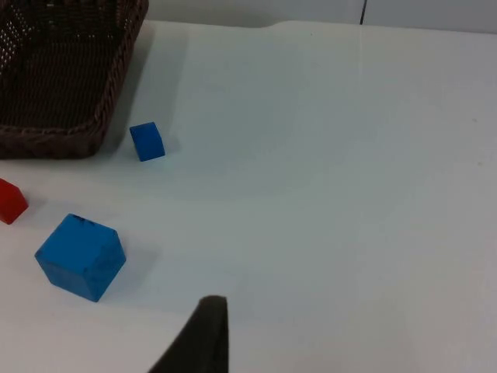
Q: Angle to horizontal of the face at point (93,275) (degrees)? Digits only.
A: 90
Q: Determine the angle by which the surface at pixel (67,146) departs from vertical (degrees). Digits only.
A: 19
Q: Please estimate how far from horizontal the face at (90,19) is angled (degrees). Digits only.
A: 84
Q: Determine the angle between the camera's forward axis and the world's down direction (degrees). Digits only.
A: 41
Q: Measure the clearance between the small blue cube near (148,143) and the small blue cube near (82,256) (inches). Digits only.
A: 4.8
